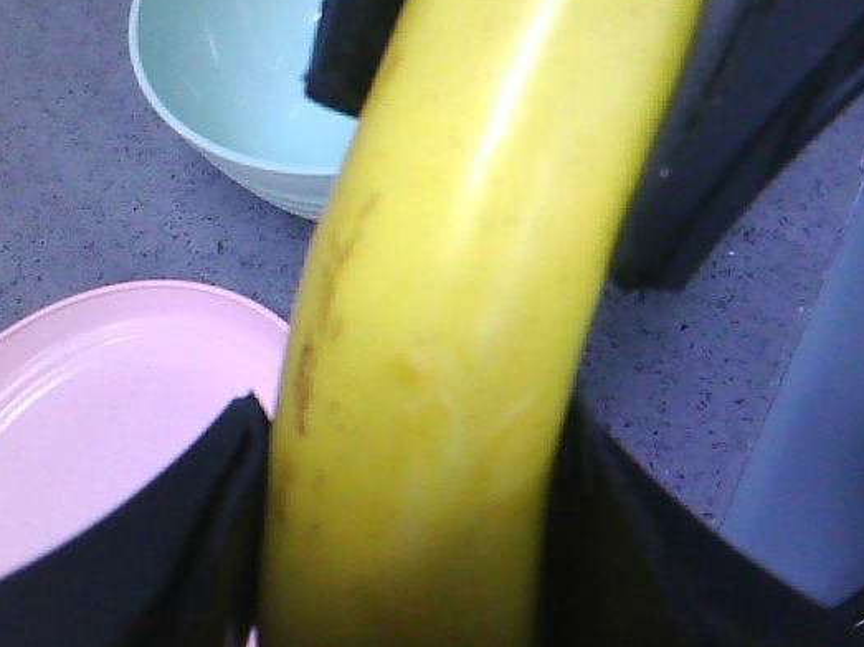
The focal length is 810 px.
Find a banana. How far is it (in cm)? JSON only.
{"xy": [456, 269], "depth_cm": 8.9}
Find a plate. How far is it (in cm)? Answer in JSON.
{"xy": [88, 395], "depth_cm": 34.7}
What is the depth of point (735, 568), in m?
0.077
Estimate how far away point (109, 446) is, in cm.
33.5
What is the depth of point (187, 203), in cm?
39.9
